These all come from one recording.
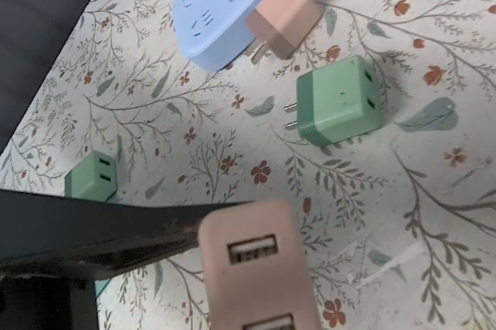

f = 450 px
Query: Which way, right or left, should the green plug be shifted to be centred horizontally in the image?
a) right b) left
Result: b)
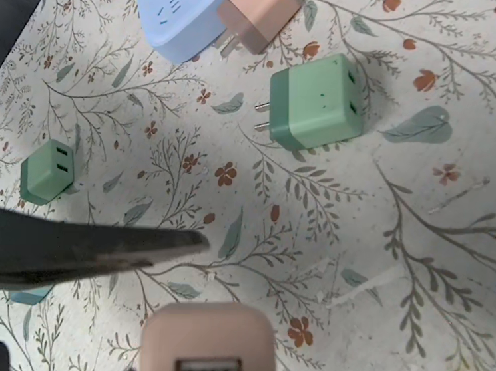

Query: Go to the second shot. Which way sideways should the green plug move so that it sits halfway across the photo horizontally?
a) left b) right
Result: b)
